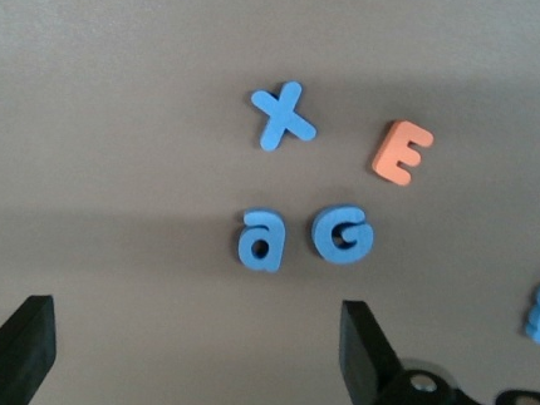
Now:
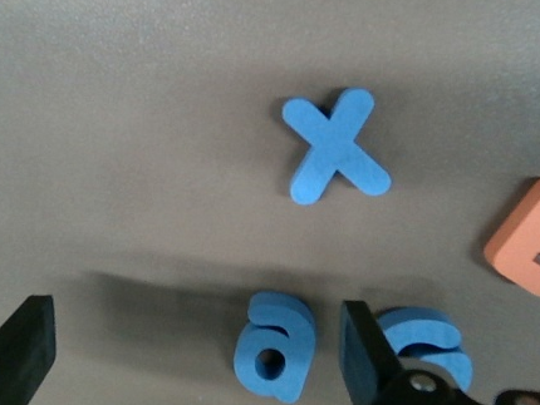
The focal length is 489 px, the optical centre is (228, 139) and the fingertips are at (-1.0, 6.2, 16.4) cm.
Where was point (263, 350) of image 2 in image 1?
[255, 242]
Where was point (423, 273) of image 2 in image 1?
[340, 182]
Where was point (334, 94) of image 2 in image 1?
[279, 86]
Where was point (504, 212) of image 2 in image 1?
[379, 141]
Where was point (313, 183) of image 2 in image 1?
[273, 138]
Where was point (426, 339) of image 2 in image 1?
[346, 219]
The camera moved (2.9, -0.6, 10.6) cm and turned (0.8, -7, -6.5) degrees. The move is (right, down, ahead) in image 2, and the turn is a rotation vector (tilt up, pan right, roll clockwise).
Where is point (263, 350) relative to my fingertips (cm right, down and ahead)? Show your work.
Match in image 1: (255, 242)
Lens distortion: small
Without the rotation = (255, 242) rotated by (-0.8, 7, 6.5) degrees = (303, 256)
Disparity in y = 256 - 350 = -94 px
Pixels from centre = 256 - 139 = 117 px
Depth = (focal length * move down - pixels from centre * move ahead) / disparity = (489 * (-0.6) - 117 * 10.6) / (-94) = (-293.4 - 1240.2) / (-94) = -1533.6 / (-94) = 16.3 cm
Right of the camera = (x - centre x) * depth / focal length = (263 - 228) * 16.3 / 489 = 1.2 cm
Down from the camera = (y - centre y) * depth / focal length = (350 - 139) * 16.3 / 489 = 7.0 cm
Offset = (right, down, depth) - fingertips = (1.2, 7.0, 16.3) - (-1.0, 6.2, 16.4) = (2.2, 0.8, -0.1) cm
Would the fingertips close on that exact spot? maybe
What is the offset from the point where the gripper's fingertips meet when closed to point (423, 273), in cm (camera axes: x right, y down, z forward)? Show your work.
Match in image 1: (340, 182)
Lens distortion: small
Without the rotation = (340, 182) rotated by (-0.8, 7, 6.5) degrees = (399, 207)
Disparity in y = 207 - 273 = -66 px
Pixels from centre = 207 - 139 = 68 px
Depth = (focal length * move down - pixels from centre * move ahead) / disparity = (489 * (-0.6) - 68 * 10.6) / (-66) = (-293.4 - 720.8) / (-66) = -1014.2 / (-66) = 15.4 cm
Right of the camera = (x - centre x) * depth / focal length = (423 - 228) * 15.4 / 489 = 6.1 cm
Down from the camera = (y - centre y) * depth / focal length = (273 - 139) * 15.4 / 489 = 4.2 cm
Offset = (right, down, depth) - fingertips = (6.1, 4.2, 15.4) - (-1.0, 6.2, 16.4) = (7.1, -2.0, -1.0) cm
Would the fingertips close on that exact spot? no
